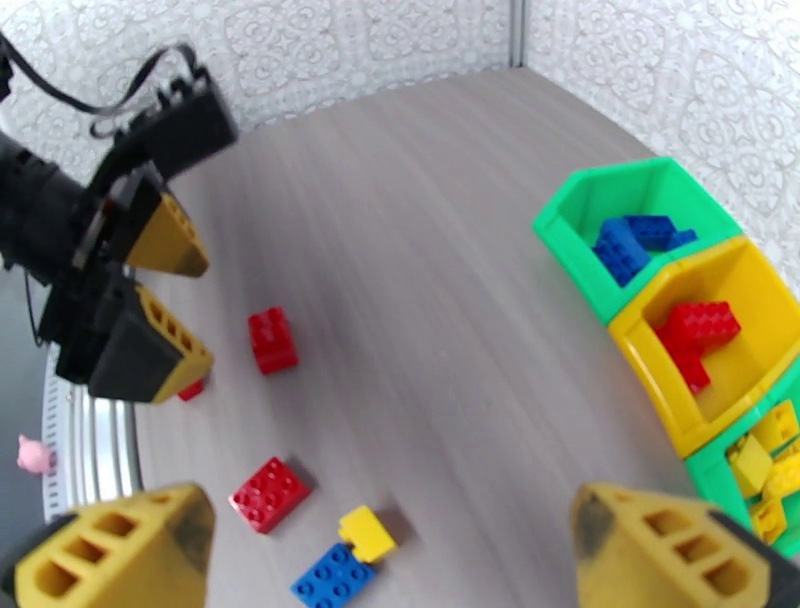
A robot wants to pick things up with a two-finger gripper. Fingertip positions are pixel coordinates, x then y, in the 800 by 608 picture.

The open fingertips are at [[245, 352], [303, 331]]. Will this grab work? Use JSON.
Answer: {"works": true}

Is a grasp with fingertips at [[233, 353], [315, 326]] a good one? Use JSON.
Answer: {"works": true}

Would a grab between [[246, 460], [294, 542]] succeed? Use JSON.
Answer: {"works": true}

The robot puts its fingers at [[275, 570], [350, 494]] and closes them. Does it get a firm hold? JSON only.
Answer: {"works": false, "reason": "misses"}

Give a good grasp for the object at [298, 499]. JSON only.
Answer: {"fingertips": [[248, 470], [297, 524]]}

